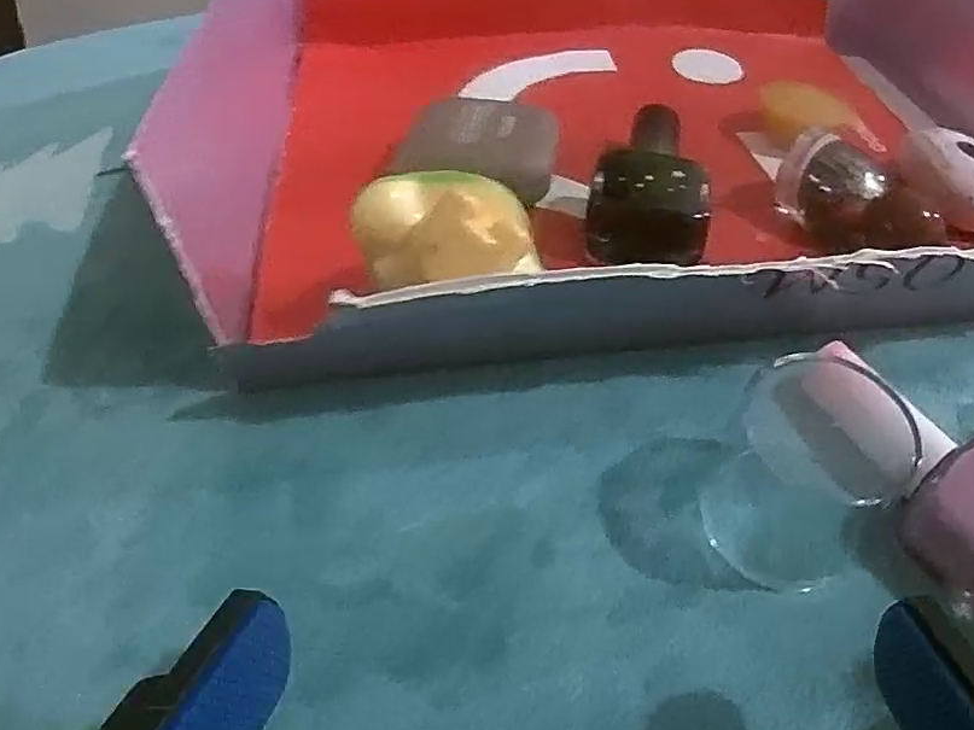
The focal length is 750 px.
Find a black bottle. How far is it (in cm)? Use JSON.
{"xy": [647, 212], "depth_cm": 19.8}
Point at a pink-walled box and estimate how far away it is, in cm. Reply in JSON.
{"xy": [956, 60], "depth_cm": 30.6}
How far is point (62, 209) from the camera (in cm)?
21.6
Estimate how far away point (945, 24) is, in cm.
30.7
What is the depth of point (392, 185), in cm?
15.0
